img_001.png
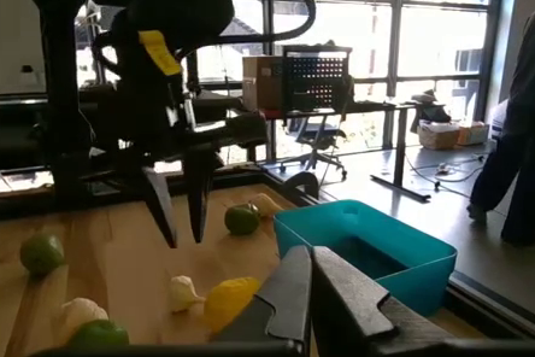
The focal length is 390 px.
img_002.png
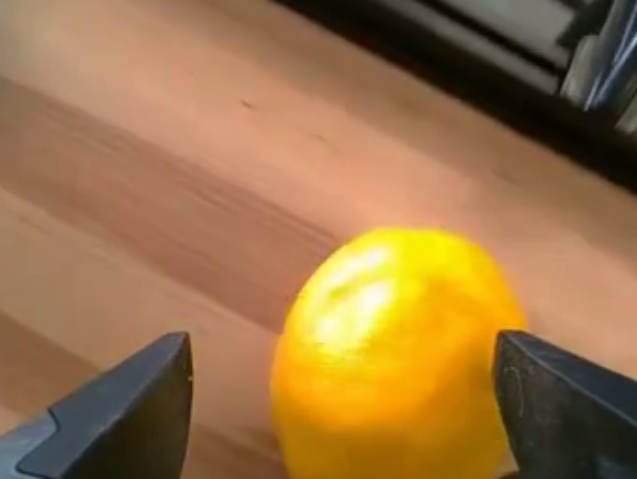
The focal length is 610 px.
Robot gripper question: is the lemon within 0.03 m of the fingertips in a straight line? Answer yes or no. yes
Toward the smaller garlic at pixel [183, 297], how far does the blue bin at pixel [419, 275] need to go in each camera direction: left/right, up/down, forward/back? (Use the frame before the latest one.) left: 0.224 m, then down: 0.030 m, then forward: 0.041 m
